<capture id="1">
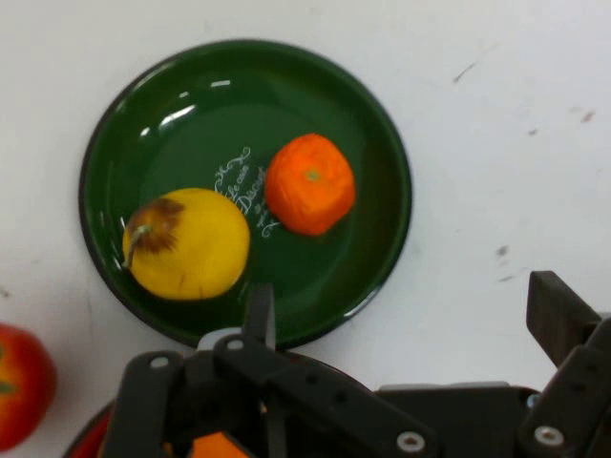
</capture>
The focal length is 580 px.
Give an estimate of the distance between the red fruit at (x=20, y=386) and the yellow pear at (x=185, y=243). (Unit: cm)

12.1 cm

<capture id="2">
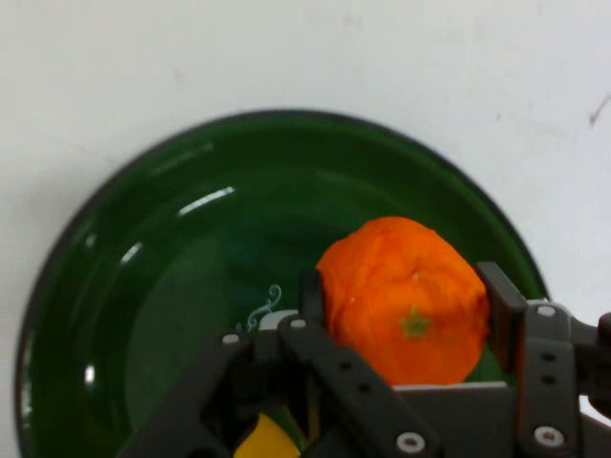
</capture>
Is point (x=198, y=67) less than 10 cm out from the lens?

no

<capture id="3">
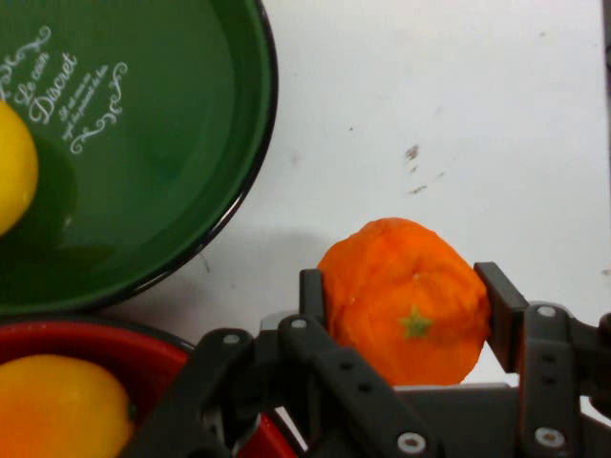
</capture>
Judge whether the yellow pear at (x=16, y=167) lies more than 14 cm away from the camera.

yes

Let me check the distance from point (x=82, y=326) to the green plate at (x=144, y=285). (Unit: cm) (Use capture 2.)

3.1 cm

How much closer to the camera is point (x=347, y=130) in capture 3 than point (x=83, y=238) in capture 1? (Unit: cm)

10.5 cm

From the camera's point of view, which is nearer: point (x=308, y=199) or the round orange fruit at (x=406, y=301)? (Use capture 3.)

the round orange fruit at (x=406, y=301)

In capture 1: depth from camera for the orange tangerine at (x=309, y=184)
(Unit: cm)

37.2 cm

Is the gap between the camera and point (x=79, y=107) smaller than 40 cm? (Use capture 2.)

yes

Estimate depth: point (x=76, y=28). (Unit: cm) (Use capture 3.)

30.2 cm

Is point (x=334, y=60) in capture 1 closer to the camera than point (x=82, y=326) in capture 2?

no

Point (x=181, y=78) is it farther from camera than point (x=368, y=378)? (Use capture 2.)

yes

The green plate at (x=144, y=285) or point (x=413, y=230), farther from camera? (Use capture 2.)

the green plate at (x=144, y=285)

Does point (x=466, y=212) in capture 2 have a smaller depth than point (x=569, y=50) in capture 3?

yes

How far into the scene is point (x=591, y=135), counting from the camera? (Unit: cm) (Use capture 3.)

31.3 cm

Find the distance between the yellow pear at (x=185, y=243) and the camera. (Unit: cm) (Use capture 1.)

33.0 cm

